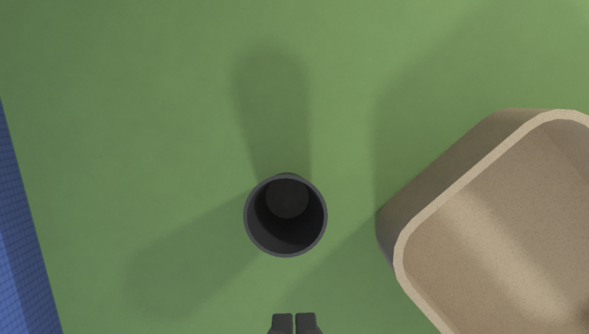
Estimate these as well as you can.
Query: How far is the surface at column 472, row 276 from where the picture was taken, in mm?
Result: around 500 millimeters
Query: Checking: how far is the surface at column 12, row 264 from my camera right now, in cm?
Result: around 53.7 centimeters
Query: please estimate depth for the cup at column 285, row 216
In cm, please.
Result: around 49.2 centimeters
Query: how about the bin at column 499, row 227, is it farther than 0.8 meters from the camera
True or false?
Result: false
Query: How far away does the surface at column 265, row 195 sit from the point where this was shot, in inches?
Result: around 19.3 inches
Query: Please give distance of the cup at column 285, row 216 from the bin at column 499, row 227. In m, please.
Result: around 0.205 meters
